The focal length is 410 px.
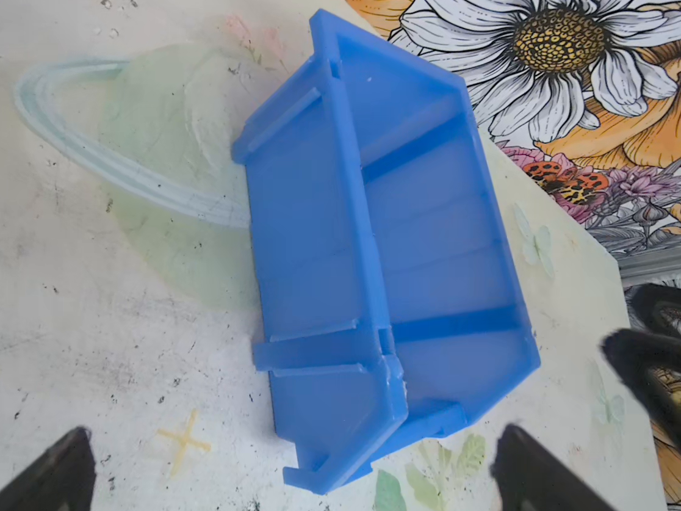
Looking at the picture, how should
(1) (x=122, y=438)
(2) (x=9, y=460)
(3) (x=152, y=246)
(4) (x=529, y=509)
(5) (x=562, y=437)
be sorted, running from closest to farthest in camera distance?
1. (4) (x=529, y=509)
2. (2) (x=9, y=460)
3. (1) (x=122, y=438)
4. (3) (x=152, y=246)
5. (5) (x=562, y=437)

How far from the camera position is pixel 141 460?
0.21 m

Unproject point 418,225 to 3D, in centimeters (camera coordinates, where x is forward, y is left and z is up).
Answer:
(34.4, -6.1, 2.5)

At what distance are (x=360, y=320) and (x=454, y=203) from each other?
0.523ft

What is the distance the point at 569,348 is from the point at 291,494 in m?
0.48

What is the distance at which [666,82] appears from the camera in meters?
0.52

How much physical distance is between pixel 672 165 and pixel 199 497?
2.407ft

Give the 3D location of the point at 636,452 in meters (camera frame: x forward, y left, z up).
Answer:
(0.668, -0.421, -0.262)

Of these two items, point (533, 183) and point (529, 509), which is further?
point (533, 183)

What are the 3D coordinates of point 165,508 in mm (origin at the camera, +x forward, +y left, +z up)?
(218, 93, -123)

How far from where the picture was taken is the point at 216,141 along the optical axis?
28.7 centimetres

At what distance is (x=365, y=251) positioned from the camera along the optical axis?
0.20m

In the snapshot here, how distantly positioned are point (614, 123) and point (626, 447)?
1.397 feet

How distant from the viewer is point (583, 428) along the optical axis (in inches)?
22.58

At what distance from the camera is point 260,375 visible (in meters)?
0.27

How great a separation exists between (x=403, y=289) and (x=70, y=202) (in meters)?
0.25

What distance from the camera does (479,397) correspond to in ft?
1.01

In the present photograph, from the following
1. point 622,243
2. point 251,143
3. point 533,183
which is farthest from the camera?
point 622,243

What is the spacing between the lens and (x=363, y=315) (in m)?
0.20

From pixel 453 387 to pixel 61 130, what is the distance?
1.004ft

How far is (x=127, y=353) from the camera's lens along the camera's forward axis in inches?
8.60

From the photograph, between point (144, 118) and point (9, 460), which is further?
point (144, 118)
